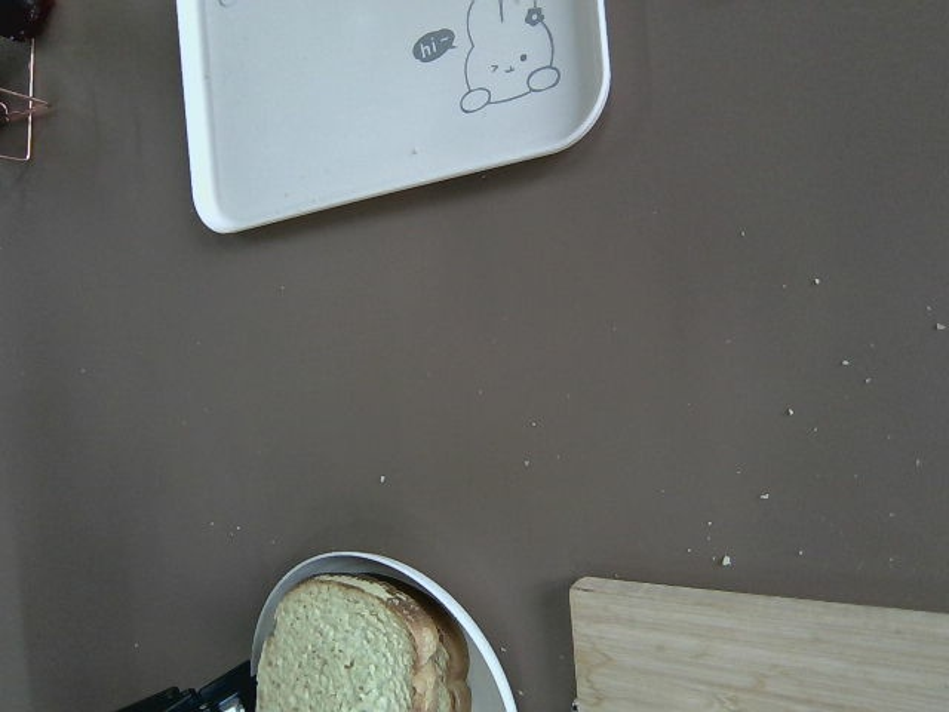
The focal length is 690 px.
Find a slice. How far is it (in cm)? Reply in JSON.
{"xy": [358, 644], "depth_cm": 37.9}
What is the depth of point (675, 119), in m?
0.325
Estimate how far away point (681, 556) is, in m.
0.333
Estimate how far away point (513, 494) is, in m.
0.379
